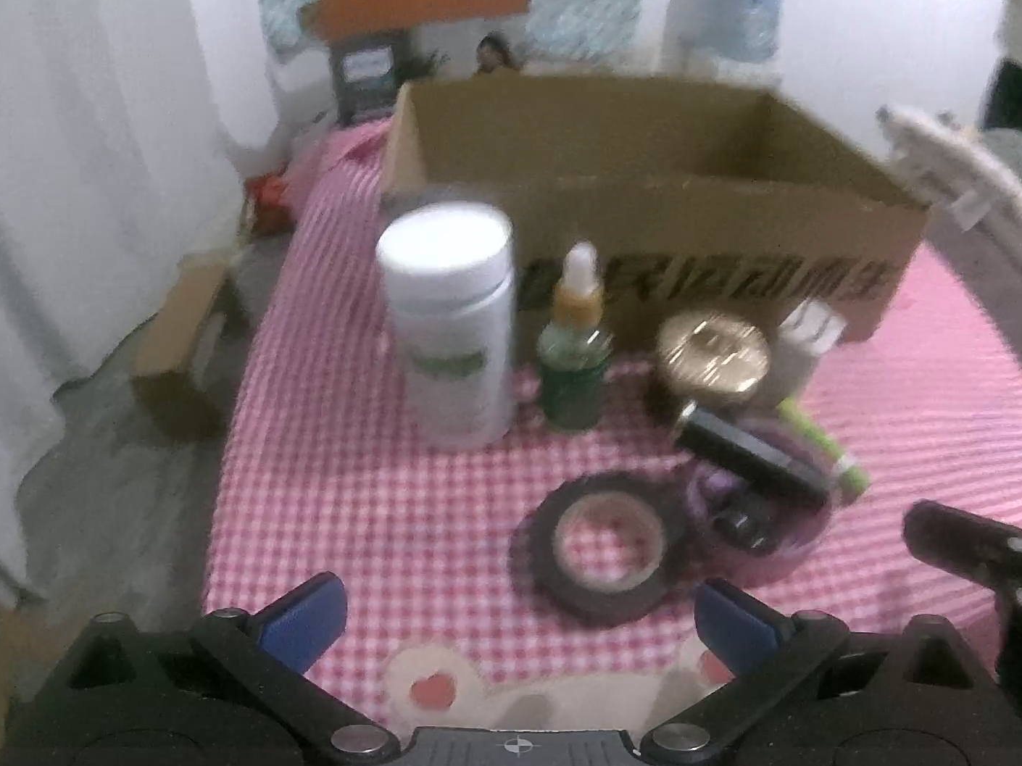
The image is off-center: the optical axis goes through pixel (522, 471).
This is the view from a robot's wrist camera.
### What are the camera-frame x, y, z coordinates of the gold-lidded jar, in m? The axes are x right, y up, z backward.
(0.089, 0.048, -0.244)

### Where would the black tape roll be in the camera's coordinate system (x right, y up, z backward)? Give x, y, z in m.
(0.036, -0.039, -0.232)

